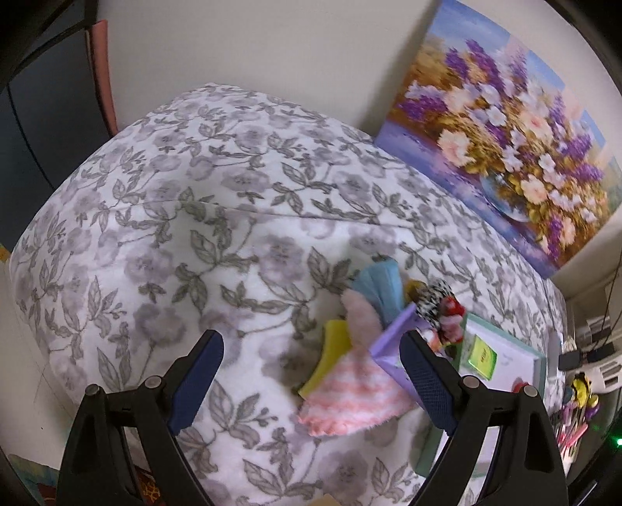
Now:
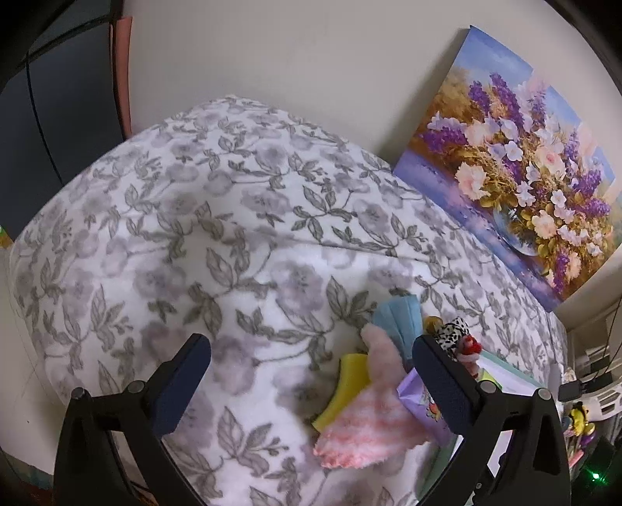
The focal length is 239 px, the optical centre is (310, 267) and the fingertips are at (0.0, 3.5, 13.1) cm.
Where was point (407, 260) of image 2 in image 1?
[390, 227]
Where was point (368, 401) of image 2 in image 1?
[347, 366]
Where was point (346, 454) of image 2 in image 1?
[329, 421]
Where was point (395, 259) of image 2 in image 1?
[377, 226]
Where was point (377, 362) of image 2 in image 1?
[356, 326]
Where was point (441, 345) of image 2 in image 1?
[421, 308]
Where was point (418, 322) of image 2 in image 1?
[398, 286]
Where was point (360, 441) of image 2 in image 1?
[343, 407]
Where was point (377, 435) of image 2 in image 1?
[359, 400]
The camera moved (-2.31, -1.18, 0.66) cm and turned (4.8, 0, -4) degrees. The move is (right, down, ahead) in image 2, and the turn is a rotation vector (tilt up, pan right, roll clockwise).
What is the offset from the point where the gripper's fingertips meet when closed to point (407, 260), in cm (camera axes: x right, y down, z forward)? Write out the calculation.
Match in image 1: (390, 227)
Lens distortion: too large to triangulate
Depth ≈ 32.3 cm
Right of the camera ≈ 13.9 cm
Down from the camera ≈ -1.0 cm
From the fingertips = (right, down, depth) − fingertips = (13.9, -1.0, 32.3) − (0.0, 3.5, 13.1) = (13.9, -4.5, 19.2) cm
Between the fingers? no
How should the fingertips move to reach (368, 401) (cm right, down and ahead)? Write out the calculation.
Match in image 1: (347, 366)
Lens distortion: too large to triangulate
Depth ≈ 17.2 cm
Right of the camera ≈ 4.8 cm
Down from the camera ≈ 11.2 cm
From the fingertips = (right, down, depth) − fingertips = (4.8, 11.2, 17.2) − (0.0, 3.5, 13.1) = (4.8, 7.7, 4.1) cm
Between the fingers? no
